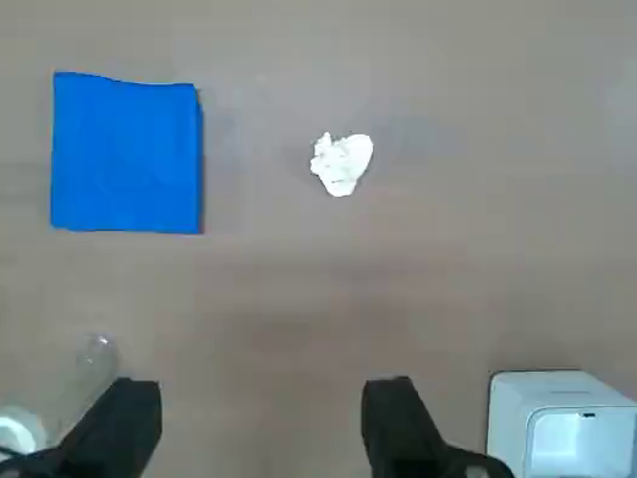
Suppose a fan blew on the white cap at (10, 430) from the side that faces the centre of the picture. Which way would it get pushed, left or right?
Left
If the used tissue were perfectly sharp in this shot, would any blur on the white cap at (10, 430) come from it being behind the focus or in front of the focus?
In front of the focus
In a nearest-first ordering of the used tissue and the white cap at (10, 430) by distance from the camera, would placing the white cap at (10, 430) first be wrong or correct?
Correct
After a 180-degree roll of the camera about its lens axis, is the white cap at (10, 430) pictured to the right or left of the used tissue?
Right
